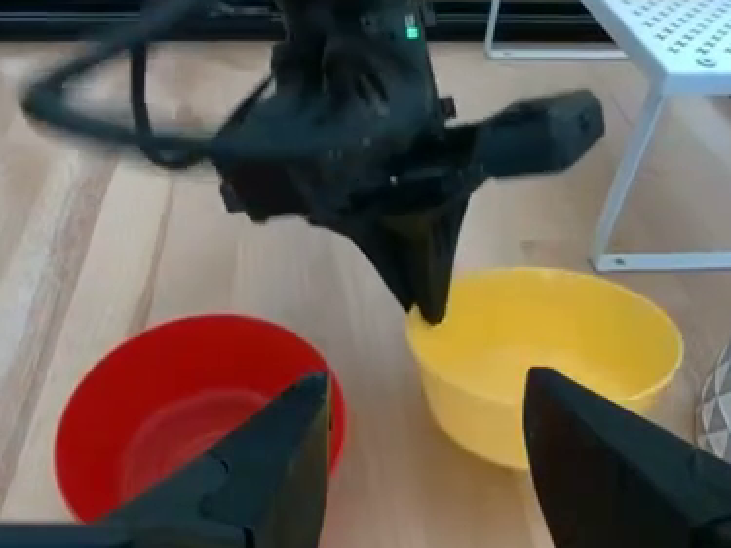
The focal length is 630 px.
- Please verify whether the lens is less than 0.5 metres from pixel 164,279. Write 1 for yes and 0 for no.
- 1
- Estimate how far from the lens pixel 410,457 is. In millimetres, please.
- 304 millimetres
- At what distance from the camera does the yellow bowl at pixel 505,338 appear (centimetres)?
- 33.0 centimetres
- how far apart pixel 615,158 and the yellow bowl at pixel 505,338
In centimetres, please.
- 24.6 centimetres
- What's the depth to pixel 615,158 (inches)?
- 19.7 inches
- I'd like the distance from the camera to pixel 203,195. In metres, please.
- 0.443 metres
